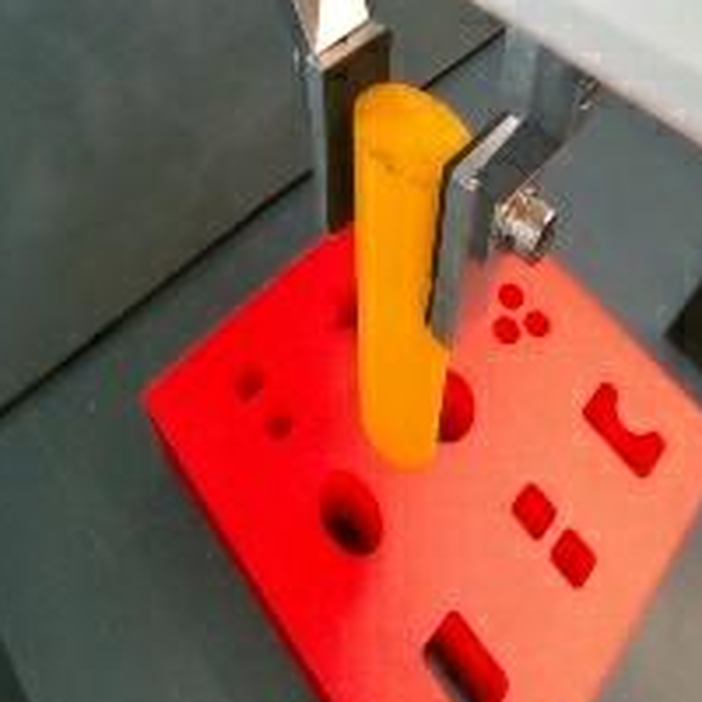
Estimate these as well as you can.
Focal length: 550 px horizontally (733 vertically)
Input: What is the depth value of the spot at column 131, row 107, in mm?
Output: 348
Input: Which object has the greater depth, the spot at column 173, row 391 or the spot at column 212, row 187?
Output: spot at column 212, row 187
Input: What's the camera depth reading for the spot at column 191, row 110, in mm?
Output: 369
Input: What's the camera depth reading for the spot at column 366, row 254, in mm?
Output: 150
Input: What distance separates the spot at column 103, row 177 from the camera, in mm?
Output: 344
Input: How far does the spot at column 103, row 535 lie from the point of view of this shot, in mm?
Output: 306
